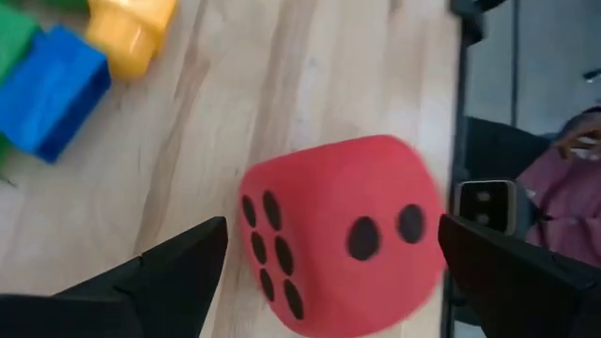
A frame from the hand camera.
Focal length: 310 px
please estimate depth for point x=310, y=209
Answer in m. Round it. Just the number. 0.11
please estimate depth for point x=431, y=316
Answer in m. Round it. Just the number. 0.23
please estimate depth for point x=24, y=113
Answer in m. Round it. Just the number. 0.10
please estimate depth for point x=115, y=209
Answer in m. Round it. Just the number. 0.14
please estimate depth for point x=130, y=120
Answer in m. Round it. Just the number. 0.15
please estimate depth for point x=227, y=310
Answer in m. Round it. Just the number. 0.16
